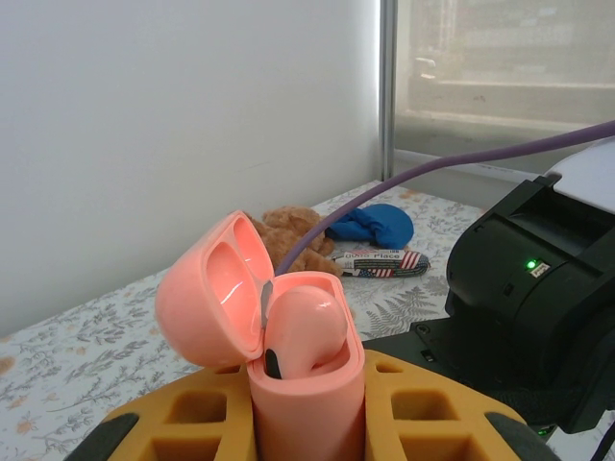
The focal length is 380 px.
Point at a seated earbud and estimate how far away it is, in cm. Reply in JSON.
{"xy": [306, 330], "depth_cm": 6.7}
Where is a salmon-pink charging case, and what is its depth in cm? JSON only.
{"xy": [208, 292], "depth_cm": 5.9}
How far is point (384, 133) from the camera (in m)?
1.010
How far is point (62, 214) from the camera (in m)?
0.616
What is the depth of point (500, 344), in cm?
18.3
